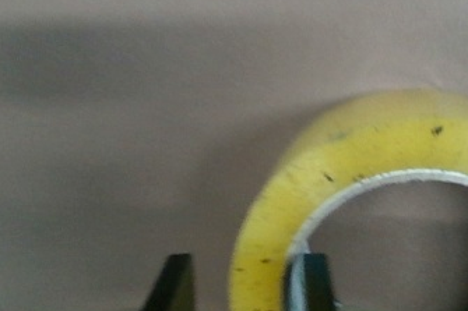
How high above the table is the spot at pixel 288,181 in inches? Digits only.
1.9
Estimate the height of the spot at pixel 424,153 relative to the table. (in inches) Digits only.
1.8
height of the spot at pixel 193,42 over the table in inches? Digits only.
0.0
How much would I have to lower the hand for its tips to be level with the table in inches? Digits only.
1.6
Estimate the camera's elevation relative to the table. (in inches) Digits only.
7.5
